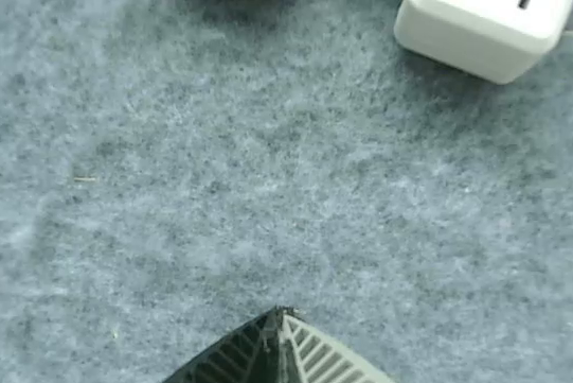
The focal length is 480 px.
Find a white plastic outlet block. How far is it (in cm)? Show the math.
Location: (481, 34)
Endpoints: (397, 42), (558, 42)
Size in pixels = 558 - 397 = 161 px
Physical size ≈ 3.2 cm
Depth = focal length × physical size / size in pixels = 480 × 3.2 / 161 = 9.5 cm
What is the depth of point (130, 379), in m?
0.126
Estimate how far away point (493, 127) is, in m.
0.110
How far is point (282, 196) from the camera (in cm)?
11.6
